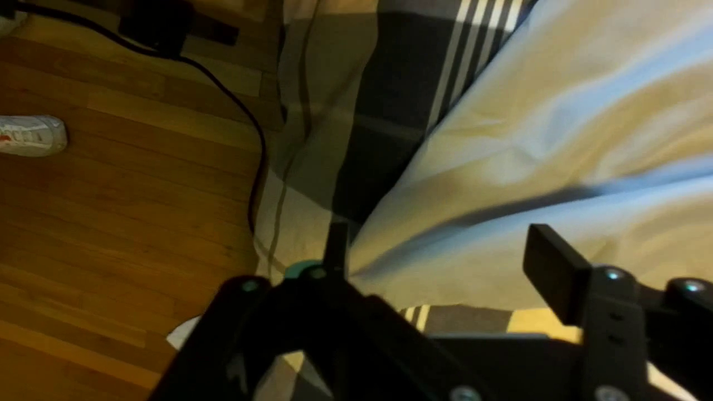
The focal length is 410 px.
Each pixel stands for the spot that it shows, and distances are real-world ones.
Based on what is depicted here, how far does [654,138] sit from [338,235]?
0.24 meters

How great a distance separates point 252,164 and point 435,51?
0.80m

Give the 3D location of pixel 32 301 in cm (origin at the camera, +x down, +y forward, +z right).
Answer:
(29.5, 121.8, -97.3)

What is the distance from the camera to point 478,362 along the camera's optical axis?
0.09 m

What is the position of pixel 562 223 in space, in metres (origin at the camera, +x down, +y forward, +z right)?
(0.014, 0.274, 0.136)

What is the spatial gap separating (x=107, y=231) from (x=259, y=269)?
2.937 ft

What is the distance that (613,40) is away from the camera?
25.5cm

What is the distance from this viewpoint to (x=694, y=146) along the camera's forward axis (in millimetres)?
266

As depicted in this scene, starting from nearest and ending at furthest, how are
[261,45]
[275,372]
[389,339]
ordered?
[389,339]
[275,372]
[261,45]

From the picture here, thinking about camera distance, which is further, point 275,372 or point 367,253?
point 275,372

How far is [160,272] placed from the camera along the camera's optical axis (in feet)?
3.70

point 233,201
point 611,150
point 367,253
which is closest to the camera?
point 611,150

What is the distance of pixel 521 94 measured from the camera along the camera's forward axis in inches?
10.57

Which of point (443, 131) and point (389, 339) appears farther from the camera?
point (443, 131)

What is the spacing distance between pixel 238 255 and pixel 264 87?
440 mm

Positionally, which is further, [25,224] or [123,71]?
[25,224]

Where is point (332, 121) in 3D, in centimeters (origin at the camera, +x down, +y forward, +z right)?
(-6.5, 33.0, -2.2)

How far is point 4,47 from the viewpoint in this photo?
1.04 m

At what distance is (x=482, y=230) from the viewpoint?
0.29 meters

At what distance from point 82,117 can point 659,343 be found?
1.25 m

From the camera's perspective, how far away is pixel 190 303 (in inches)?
44.90

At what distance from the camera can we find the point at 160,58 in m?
0.98

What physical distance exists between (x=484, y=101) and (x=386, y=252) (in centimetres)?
12.9
